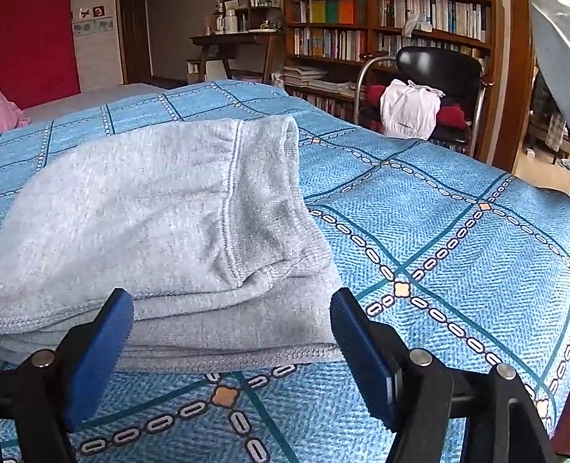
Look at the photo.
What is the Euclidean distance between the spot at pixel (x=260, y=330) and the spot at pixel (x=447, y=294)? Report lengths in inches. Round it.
about 4 in
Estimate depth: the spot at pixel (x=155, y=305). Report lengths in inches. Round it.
about 5 in
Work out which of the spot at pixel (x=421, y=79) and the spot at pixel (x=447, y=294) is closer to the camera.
the spot at pixel (x=447, y=294)
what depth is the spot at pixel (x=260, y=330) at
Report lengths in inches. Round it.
about 5 in
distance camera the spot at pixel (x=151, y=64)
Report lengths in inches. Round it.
about 176 in
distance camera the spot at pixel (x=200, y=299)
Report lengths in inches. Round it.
about 5 in
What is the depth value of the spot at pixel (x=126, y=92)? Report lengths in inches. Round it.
about 75 in
